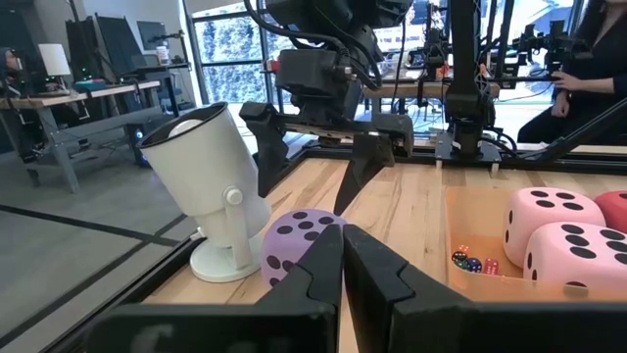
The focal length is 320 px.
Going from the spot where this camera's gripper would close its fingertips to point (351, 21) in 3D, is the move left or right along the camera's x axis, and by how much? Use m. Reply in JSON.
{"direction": "right", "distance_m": 0.027}

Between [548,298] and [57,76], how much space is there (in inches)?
143.59

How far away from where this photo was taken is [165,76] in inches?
141.49

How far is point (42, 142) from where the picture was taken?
3.11 meters

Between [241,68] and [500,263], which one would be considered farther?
[241,68]

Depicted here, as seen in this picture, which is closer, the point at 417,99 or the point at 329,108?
the point at 329,108

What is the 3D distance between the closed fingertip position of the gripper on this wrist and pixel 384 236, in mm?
362

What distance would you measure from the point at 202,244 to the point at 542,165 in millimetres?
643

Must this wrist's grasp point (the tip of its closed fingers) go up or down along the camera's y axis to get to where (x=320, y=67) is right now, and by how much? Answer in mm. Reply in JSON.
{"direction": "up", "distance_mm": 112}

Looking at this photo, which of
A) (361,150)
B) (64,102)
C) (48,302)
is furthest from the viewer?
(64,102)

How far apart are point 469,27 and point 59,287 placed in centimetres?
216.4

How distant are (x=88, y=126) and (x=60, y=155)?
0.36 meters

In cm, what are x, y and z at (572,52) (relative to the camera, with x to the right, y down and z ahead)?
(117.0, -57.9, 142.8)

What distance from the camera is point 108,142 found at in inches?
140.18

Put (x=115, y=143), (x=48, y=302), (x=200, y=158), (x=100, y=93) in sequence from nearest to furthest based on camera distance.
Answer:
(x=200, y=158)
(x=48, y=302)
(x=100, y=93)
(x=115, y=143)

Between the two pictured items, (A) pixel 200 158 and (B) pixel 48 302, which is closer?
(A) pixel 200 158

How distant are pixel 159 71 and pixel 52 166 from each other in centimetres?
144.9

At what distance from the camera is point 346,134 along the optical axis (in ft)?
1.03

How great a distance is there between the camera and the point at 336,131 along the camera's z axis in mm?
318

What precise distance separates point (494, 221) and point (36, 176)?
409.7 cm

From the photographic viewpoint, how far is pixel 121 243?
2.05 metres

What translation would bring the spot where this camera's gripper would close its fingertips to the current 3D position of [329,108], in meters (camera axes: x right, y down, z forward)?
(0.004, -0.088, 0.199)

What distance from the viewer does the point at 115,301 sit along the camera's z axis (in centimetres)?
34.6

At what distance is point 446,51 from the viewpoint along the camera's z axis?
1656mm

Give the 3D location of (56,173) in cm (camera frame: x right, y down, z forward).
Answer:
(-282.2, -7.3, 341.7)

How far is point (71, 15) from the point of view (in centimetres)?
374.1

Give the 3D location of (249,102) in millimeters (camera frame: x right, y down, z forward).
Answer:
(-71, -83, 340)
